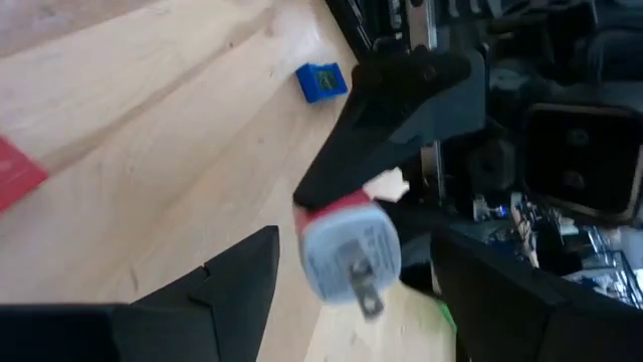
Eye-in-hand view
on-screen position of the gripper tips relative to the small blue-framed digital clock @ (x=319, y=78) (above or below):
below
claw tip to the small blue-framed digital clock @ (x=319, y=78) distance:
23.9 cm
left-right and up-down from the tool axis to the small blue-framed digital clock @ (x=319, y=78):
left 1.5 cm, up 3.8 cm
